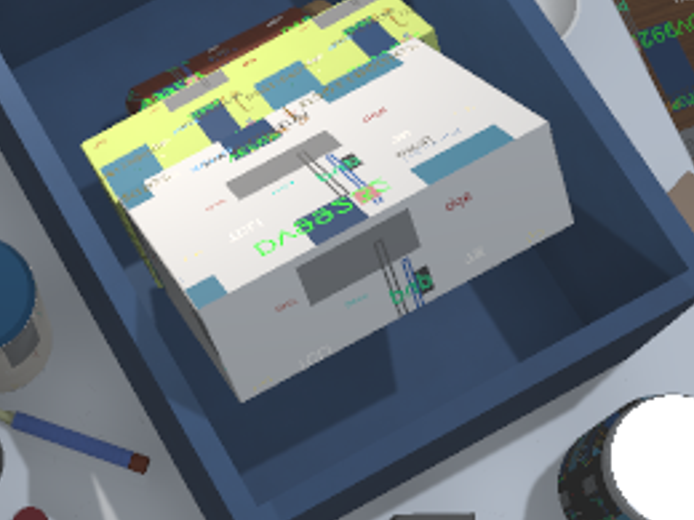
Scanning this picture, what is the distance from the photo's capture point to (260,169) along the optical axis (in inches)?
29.49

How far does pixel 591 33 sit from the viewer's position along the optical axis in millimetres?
1009

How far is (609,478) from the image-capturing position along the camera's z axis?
2.624 ft

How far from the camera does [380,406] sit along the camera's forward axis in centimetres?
89.9

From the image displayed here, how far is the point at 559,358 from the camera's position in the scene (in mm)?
747

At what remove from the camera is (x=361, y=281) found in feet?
2.26

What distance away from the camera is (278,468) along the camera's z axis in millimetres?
878

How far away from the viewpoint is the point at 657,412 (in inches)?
31.99

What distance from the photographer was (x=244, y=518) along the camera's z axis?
69.9 centimetres
